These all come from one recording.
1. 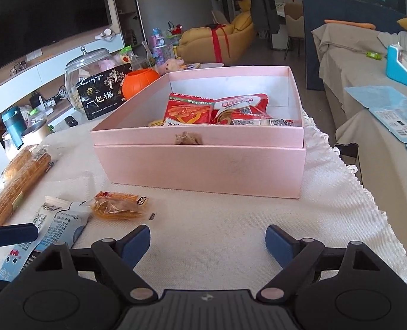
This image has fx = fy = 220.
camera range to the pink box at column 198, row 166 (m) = 0.18
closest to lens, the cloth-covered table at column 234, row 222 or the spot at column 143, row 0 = cloth-covered table at column 234, row 222
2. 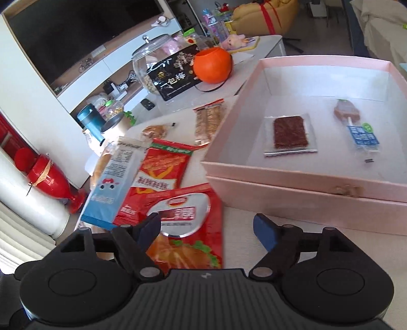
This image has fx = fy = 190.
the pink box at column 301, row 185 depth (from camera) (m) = 0.11
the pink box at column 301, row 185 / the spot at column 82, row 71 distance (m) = 1.95
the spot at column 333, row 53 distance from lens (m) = 1.26
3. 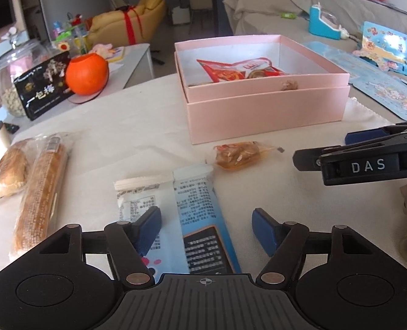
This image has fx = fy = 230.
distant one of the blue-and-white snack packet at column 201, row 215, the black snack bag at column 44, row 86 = black snack bag
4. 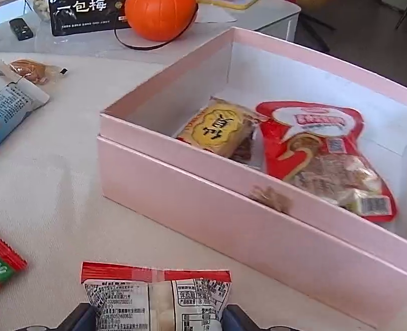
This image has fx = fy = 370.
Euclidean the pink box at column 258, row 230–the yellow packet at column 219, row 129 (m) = 0.10
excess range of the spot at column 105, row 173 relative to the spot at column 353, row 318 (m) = 0.04
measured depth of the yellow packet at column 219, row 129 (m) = 0.27
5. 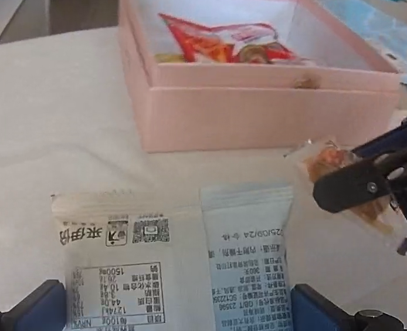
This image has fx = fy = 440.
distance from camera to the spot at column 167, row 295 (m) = 0.13
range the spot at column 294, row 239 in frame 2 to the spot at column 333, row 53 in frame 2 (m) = 2.01
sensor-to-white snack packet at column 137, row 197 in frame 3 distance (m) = 0.19
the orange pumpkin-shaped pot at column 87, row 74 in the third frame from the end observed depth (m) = 0.60
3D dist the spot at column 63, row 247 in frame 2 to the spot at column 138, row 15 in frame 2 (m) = 2.42
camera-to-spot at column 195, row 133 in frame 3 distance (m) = 0.23
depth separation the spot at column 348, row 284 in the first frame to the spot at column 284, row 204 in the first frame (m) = 0.12
